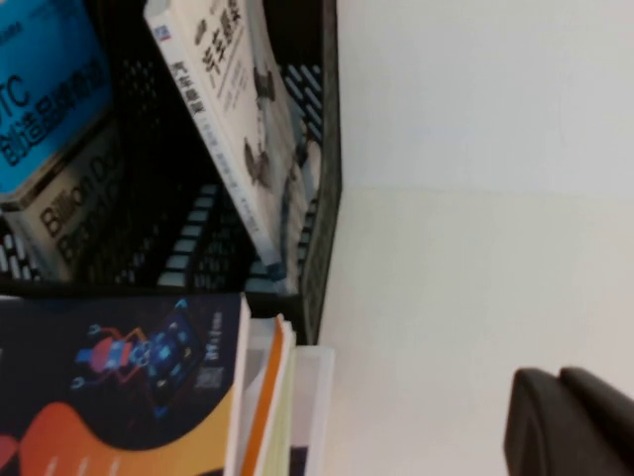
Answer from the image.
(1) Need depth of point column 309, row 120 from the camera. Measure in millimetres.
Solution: approx. 582 millimetres
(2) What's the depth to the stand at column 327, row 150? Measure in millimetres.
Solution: approx. 496 millimetres
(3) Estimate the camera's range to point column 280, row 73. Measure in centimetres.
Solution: approx. 55 centimetres
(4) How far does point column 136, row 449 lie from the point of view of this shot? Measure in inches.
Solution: approx. 12 inches
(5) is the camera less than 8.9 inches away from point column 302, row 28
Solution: nope
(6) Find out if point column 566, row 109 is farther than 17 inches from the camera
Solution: yep
